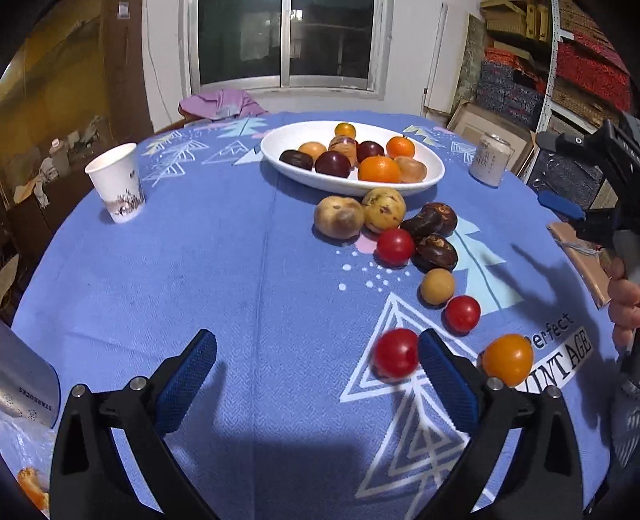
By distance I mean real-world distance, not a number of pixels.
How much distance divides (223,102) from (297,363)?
115.3 cm

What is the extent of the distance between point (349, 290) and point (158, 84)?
1.53m

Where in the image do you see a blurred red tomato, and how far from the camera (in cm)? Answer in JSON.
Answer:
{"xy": [395, 352], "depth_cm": 12.4}

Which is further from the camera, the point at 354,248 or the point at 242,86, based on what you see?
the point at 242,86

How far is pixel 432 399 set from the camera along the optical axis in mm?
125

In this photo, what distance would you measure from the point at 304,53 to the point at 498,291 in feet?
5.09

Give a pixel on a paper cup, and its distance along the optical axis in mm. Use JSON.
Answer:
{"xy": [116, 182], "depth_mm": 201}

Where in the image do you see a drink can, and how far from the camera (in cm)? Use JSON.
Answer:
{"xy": [490, 164], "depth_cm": 32.2}

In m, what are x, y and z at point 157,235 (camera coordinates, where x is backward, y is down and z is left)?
(-0.220, -0.030, 0.167)

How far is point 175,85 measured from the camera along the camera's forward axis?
3.032ft

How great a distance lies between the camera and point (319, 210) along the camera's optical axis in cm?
21.1

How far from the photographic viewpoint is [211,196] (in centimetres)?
27.1

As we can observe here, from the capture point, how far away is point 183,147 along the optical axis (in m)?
0.40

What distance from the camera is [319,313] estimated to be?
0.558ft

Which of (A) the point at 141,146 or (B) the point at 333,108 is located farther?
(B) the point at 333,108

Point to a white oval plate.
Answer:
(433, 176)

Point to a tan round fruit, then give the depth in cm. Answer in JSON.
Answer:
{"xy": [437, 285], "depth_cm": 16.4}

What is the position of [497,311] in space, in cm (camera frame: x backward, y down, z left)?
(-17.1, 4.2, -16.0)

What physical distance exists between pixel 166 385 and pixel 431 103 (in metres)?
1.78

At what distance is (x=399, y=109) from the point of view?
4.205ft

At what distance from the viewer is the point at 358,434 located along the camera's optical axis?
0.366 ft

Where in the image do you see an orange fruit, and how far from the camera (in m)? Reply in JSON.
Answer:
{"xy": [508, 359], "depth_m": 0.113}

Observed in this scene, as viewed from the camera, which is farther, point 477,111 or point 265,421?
point 477,111
